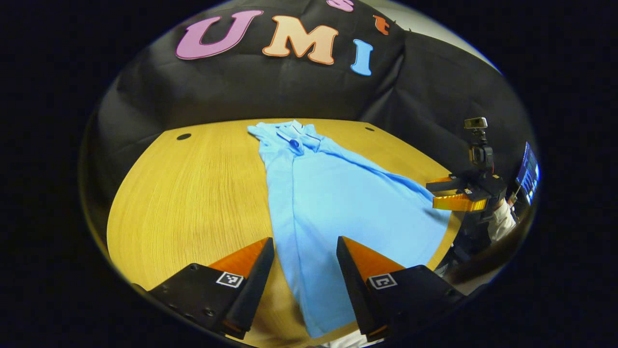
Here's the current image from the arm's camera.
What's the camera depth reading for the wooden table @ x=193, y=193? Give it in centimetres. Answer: Roughly 20.0 cm
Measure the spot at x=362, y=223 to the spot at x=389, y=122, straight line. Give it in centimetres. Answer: Roughly 98.7 cm
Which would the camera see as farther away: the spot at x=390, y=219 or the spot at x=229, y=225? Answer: The spot at x=390, y=219
